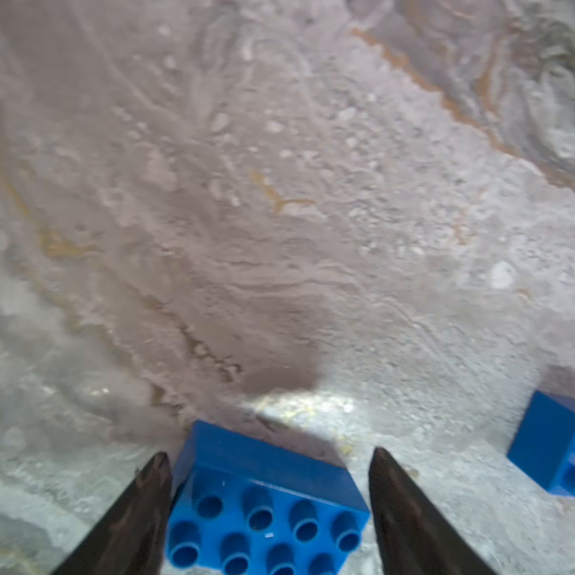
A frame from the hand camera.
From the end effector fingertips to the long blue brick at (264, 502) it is 0.01 meters.
